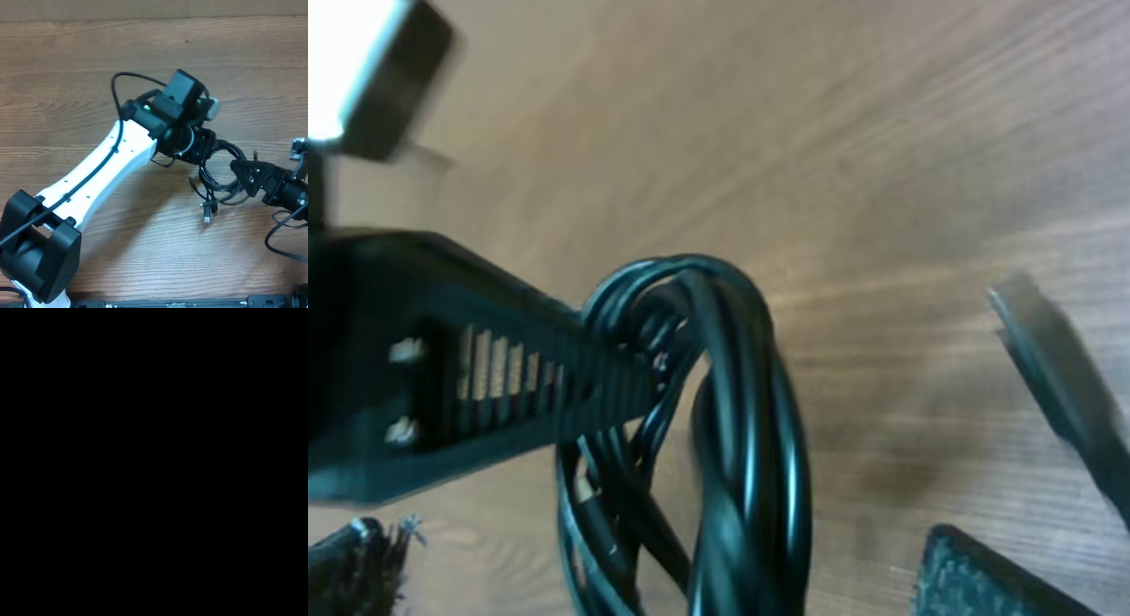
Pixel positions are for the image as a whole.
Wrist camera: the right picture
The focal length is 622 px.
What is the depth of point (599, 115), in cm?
60.0
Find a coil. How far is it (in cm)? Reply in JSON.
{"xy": [733, 445], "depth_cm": 10.2}
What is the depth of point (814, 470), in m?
0.291
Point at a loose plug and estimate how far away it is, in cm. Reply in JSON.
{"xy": [1045, 340], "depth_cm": 22.4}
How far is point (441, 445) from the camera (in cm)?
15.3
